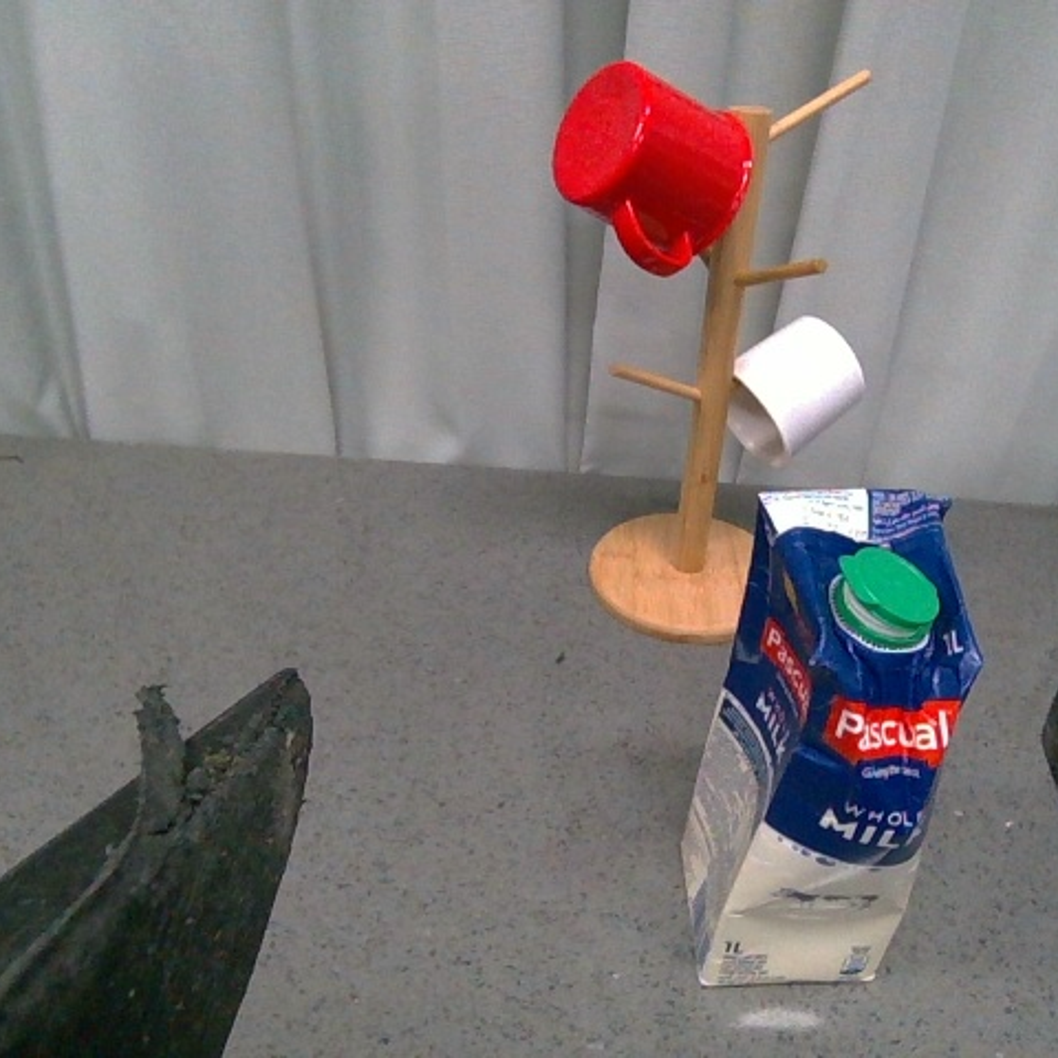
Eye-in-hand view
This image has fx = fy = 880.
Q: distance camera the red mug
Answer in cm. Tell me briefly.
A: From the viewpoint of this photo, the red mug is 39.0 cm away.
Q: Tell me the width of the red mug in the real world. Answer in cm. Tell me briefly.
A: From the image, the width of the red mug is estimated at 9.4 cm.
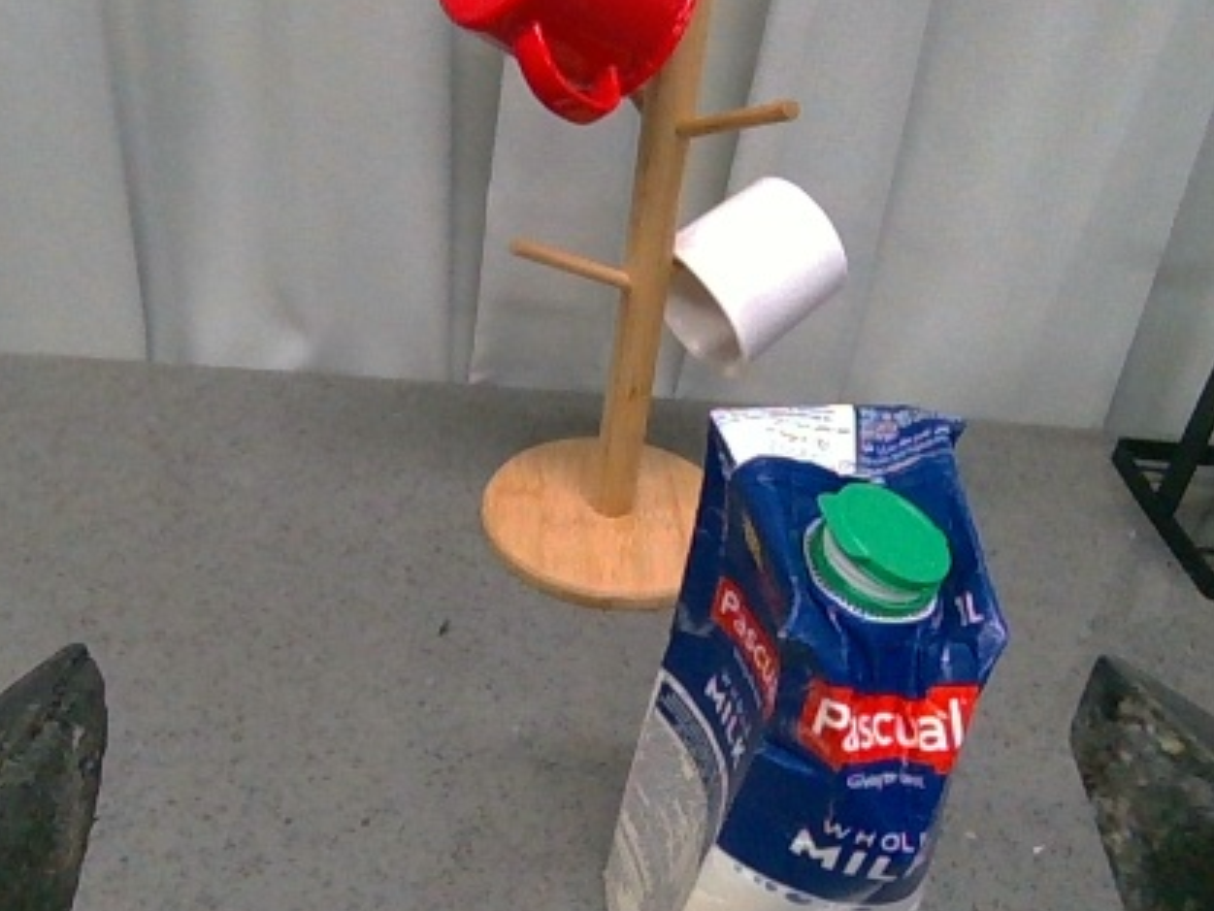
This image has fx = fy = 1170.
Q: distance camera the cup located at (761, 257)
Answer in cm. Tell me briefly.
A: From the viewpoint of this photo, the cup located at (761, 257) is 50.7 cm away.
